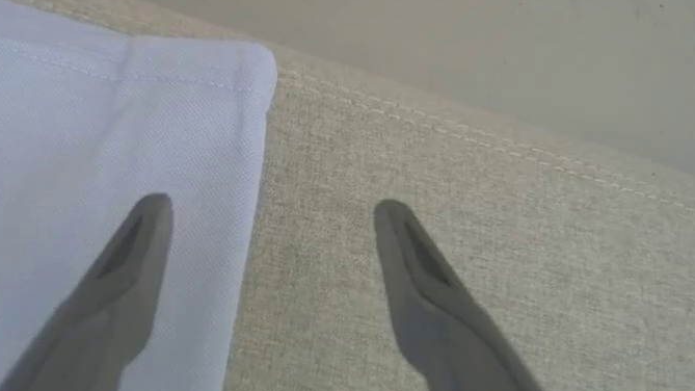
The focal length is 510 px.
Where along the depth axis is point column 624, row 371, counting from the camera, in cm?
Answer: 19.0 centimetres
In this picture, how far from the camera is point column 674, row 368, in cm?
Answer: 19.9 centimetres
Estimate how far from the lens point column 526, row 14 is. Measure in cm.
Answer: 68.5 centimetres
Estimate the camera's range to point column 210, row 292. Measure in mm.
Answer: 143 millimetres
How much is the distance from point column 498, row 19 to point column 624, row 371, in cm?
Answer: 56.4 centimetres
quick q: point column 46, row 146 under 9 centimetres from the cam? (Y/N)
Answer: N
